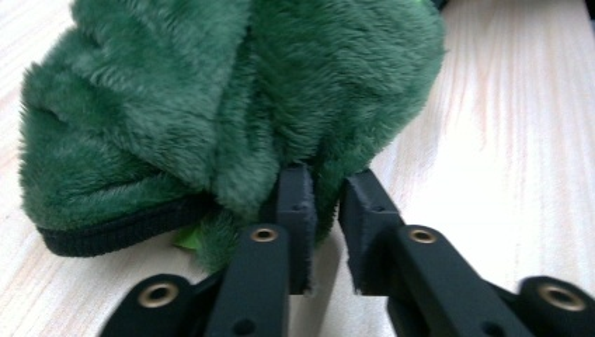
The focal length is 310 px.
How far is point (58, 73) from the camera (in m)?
0.078
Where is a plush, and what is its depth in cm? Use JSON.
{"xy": [211, 90], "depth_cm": 8.2}
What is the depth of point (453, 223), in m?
0.121
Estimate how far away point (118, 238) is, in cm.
8.2
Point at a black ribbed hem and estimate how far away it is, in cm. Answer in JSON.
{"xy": [118, 228], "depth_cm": 8.1}
